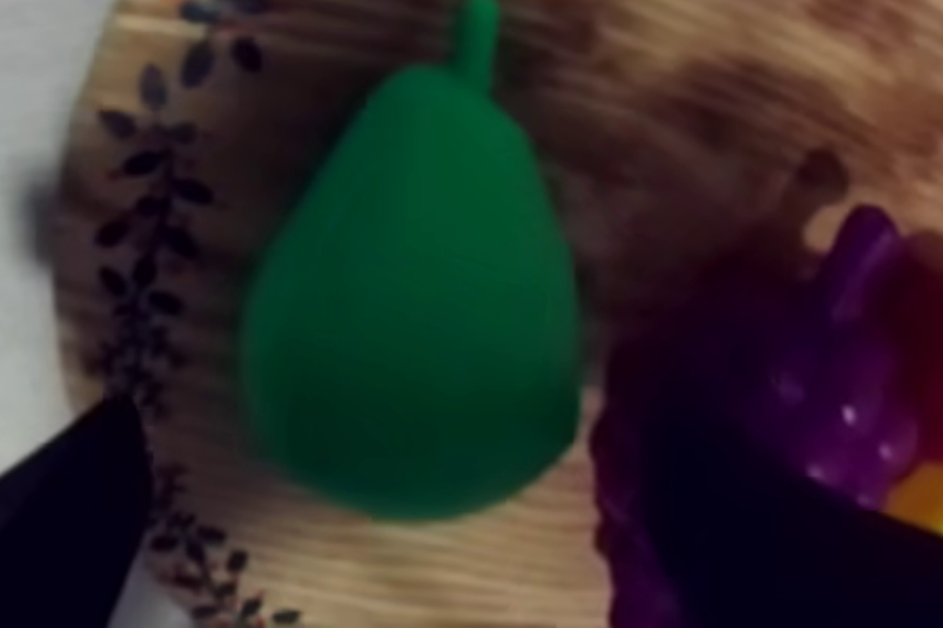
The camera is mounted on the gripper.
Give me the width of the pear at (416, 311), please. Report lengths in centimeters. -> Around 5.6 cm, I'd say.
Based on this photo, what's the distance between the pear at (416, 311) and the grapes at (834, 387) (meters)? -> 0.079 m or so.
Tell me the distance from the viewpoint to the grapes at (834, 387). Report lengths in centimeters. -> 13.6 cm from the camera.
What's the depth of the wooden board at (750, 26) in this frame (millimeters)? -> The wooden board at (750, 26) sits about 158 mm away.
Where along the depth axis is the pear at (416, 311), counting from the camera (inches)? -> Its depth is about 4.9 in.
